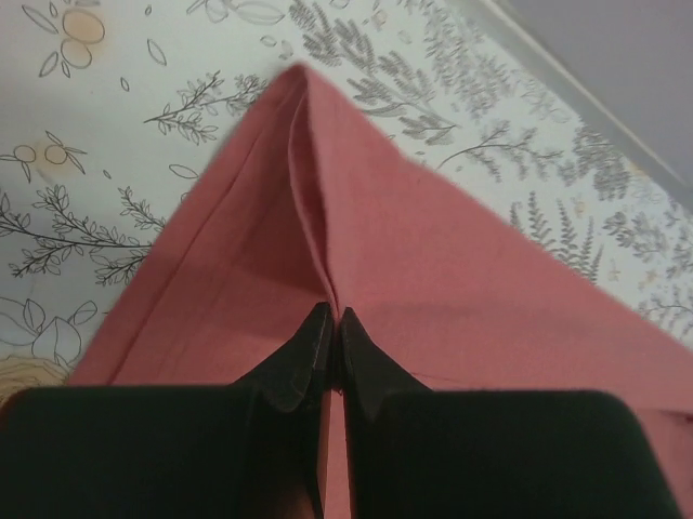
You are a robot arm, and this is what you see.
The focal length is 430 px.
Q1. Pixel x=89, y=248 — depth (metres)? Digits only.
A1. 0.159

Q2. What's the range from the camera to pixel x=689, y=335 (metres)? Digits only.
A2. 0.419

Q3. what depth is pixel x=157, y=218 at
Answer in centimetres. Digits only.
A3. 16.9

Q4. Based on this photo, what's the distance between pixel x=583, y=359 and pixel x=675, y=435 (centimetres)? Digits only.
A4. 15.3

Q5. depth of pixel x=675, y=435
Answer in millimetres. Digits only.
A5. 335

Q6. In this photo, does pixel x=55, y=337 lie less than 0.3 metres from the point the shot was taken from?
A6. Yes.

